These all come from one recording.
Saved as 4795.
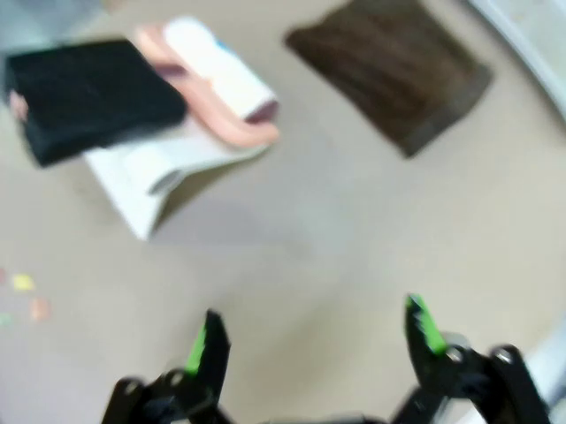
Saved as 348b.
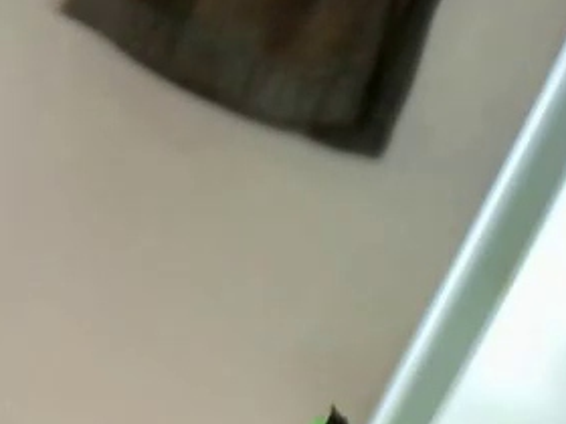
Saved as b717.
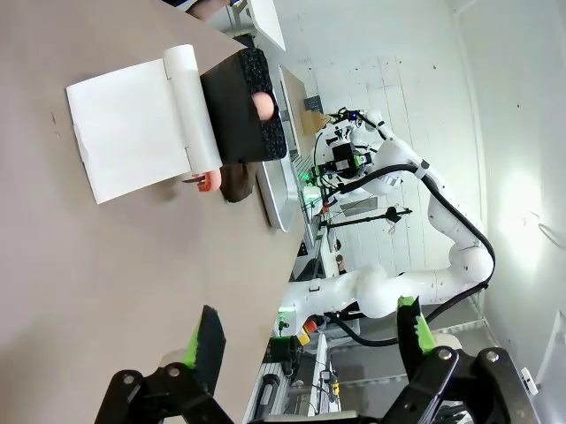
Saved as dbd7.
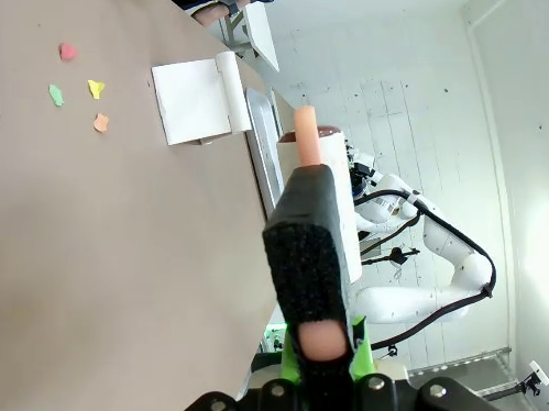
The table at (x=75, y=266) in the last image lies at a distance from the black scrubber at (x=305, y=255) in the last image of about nine inches.
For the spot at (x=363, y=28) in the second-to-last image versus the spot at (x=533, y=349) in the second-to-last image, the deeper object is the spot at (x=363, y=28) in the second-to-last image.
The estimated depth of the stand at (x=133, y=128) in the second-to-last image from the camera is nine inches.
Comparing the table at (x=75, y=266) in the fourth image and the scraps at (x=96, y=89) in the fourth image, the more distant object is the scraps.
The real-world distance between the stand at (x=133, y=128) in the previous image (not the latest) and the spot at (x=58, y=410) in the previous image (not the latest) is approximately nine inches.
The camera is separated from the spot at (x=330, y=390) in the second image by ten inches.
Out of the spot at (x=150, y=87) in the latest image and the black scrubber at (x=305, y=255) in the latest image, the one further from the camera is the spot at (x=150, y=87) in the latest image.
